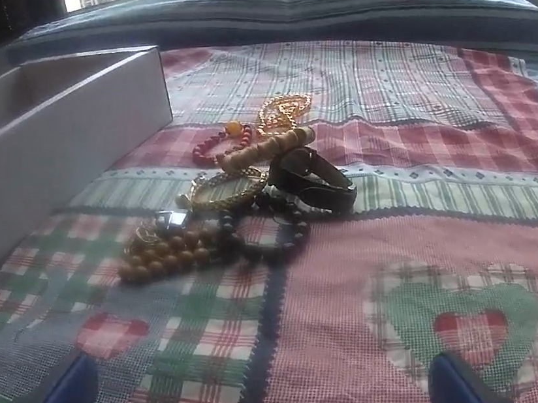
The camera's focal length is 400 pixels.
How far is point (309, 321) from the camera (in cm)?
22.7
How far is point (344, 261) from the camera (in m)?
0.26
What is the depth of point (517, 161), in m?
0.34
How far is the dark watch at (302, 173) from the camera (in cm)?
31.3
